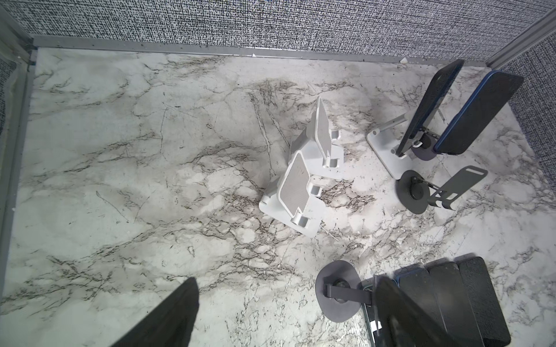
**What's the depth of the point at (477,295) in this frame (cm)? Use a full sentence.**
Measured from the camera, the point at (477,295) is 37.6 cm away.

**Measure how far the white phone stand seen at (388,150) and the point at (175,278) are from each other. Measure in cm. Use a full sentence.**
Taking depth into account, the white phone stand seen at (388,150) and the point at (175,278) are 44.5 cm apart.

**Tell me if the white phone stand seen at (388,150) is farther away than the point at (175,278). True or false?**
True.

**Find out if the point at (231,192) is farther than 70 cm from the camera
True or false?**
False.

**Are the camera and the point at (489,206) more than 77 cm apart? True or false?**
False.

**Tell me: the point at (475,230) or the point at (415,267), which is nearer the camera? Use a full sentence.**
Comparing how far the point at (475,230) and the point at (415,267) are from the camera, the nearer is the point at (415,267).

**Check: the point at (394,188) nearer than 70 cm to camera? True or false?**
True.

